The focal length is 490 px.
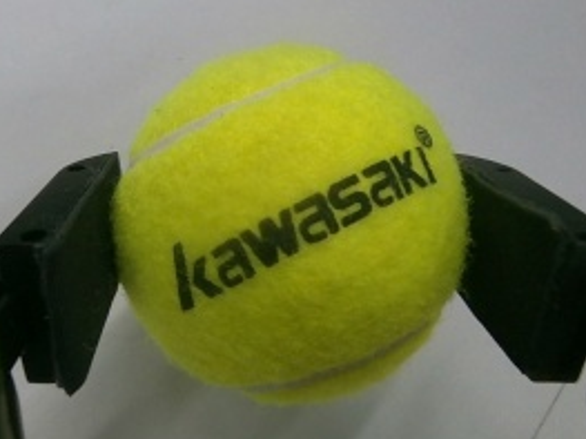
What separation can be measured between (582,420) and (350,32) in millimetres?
156

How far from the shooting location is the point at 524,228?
88 millimetres

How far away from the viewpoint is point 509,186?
0.095 meters

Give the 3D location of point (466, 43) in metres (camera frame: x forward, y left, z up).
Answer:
(0.211, -0.072, 0.074)

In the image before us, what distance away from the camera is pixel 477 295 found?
101 mm

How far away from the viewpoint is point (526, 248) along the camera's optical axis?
8.7 centimetres

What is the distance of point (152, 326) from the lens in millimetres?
87

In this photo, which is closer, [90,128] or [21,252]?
[21,252]

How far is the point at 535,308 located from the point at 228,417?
7.7 centimetres

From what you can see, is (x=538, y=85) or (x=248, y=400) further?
(x=538, y=85)

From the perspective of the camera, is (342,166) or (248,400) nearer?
(342,166)

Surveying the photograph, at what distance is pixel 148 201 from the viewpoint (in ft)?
0.276

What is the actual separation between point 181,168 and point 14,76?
11.4 centimetres

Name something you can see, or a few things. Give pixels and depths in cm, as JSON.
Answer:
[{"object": "ball", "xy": [290, 221], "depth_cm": 7.7}]

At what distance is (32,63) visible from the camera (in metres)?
0.161

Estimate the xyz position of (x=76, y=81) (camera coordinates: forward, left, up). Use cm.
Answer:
(16.1, 7.4, 4.8)

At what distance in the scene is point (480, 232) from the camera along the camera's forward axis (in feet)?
0.328

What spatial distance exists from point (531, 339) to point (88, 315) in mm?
78
